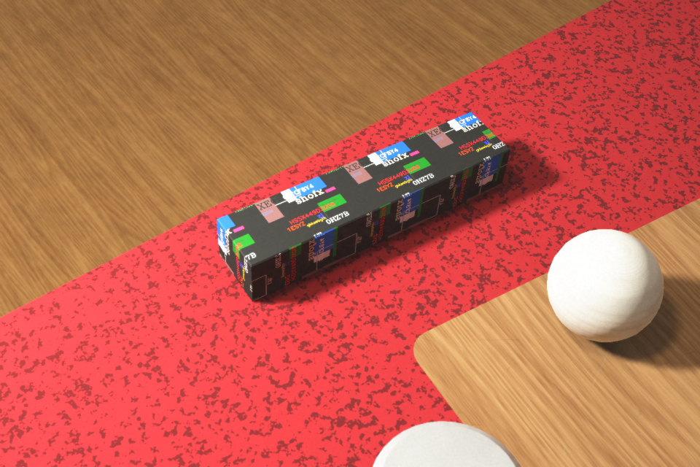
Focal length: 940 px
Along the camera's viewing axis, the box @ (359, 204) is 58.7 cm out.
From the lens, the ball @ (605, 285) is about 52.6 cm away.
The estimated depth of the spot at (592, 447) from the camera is 52.5 cm.
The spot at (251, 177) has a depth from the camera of 191.7 cm.
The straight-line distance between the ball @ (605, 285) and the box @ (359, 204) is 15.7 cm.
